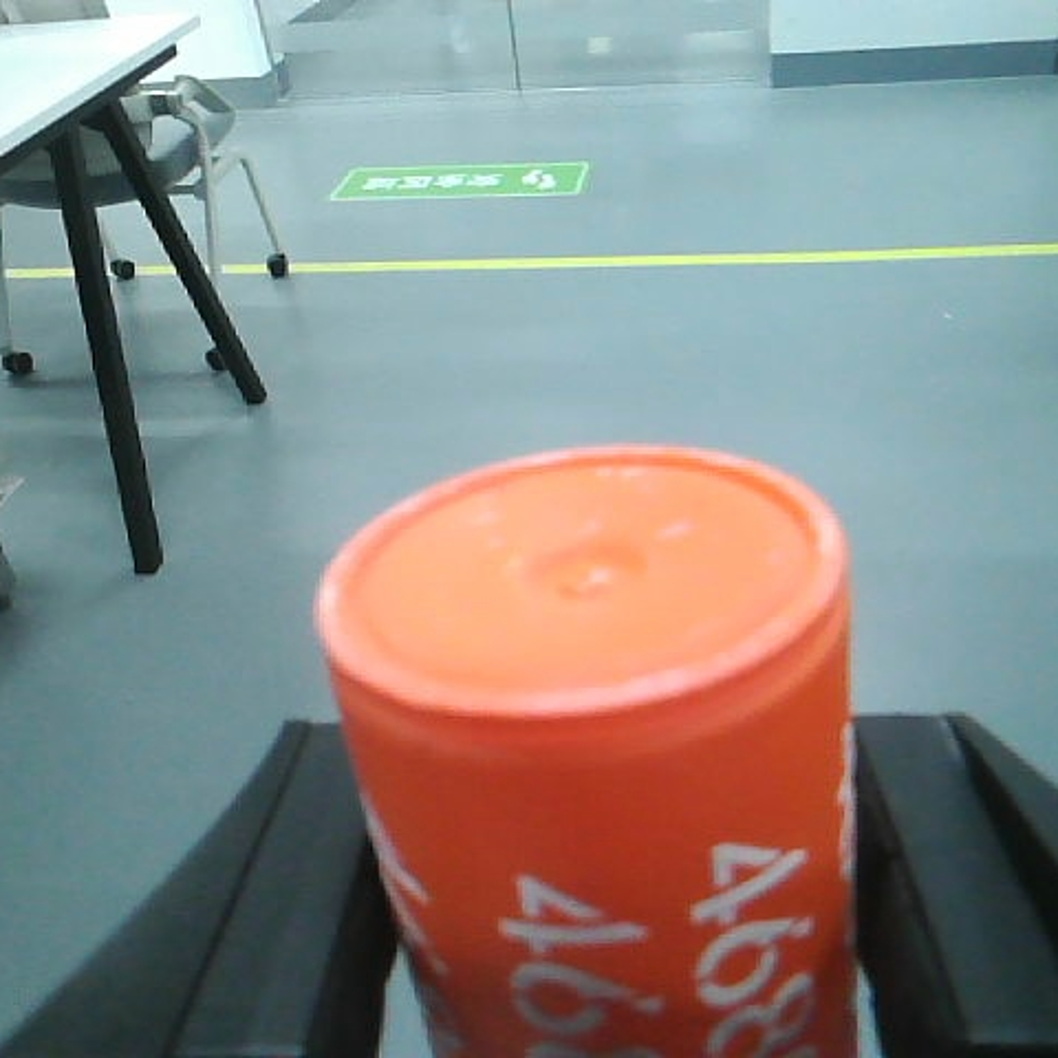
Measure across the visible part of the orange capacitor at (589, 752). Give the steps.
True span ≈ 3.9 cm
Edges: (352, 754), (855, 750)
Span in pixels = sqrt((855 - 352)^2 + (754 - 750)^2) = 503 px
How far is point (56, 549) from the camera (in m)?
1.88
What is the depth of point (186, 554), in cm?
183.5
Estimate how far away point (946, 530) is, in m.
1.73
